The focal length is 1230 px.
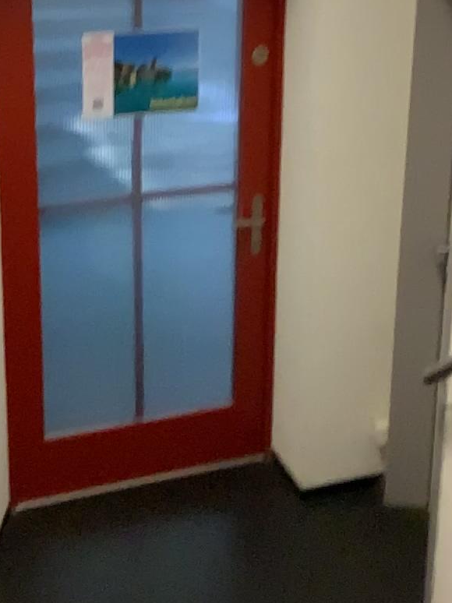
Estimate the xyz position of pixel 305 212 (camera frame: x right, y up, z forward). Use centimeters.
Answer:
(28, 31, 433)

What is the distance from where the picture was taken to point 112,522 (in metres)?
4.46

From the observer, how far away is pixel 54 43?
3999 millimetres

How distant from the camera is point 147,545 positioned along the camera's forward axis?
171 inches

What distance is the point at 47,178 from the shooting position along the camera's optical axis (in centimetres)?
417

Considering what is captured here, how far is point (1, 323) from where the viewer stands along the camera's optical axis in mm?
4203

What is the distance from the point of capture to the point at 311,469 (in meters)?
4.68

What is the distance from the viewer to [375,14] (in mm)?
3990

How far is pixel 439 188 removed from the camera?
10.7ft

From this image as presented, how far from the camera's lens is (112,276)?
4.42m

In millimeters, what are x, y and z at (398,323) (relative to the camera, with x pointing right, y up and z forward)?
(603, -74, 4343)
